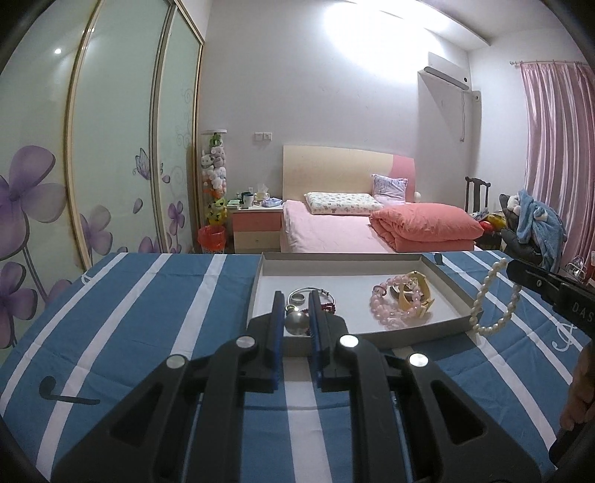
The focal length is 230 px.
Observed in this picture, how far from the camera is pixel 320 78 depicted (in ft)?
6.177

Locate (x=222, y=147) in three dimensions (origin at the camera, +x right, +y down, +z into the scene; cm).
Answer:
(-68.8, -87.7, 190.1)

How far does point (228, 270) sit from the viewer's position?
40.6 cm

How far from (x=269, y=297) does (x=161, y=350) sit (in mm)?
176

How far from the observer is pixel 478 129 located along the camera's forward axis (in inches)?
82.82

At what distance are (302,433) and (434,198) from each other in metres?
2.993

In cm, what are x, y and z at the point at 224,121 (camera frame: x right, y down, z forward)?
(-70.8, -118.8, 194.5)

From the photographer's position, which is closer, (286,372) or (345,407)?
(345,407)

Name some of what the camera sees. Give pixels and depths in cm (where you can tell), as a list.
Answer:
- grey tray (452, 288): 31.9 cm
- silver bangle (319, 290)
- gold watch (424, 287): 32.0 cm
- bed (335, 230): 153.4 cm
- silver pearl earring (296, 321): 11.9 cm
- pink bead bracelet (391, 308)

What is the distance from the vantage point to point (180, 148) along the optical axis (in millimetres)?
1645

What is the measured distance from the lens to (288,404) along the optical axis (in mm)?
174

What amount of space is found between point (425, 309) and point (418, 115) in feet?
8.917

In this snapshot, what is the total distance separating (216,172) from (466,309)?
81.47 inches

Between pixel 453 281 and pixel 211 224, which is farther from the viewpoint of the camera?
pixel 211 224

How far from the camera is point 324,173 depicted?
2.176 metres

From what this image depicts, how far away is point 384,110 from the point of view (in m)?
2.059

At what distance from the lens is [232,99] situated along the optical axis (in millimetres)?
1870

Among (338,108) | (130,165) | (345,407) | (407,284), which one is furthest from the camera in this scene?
(338,108)
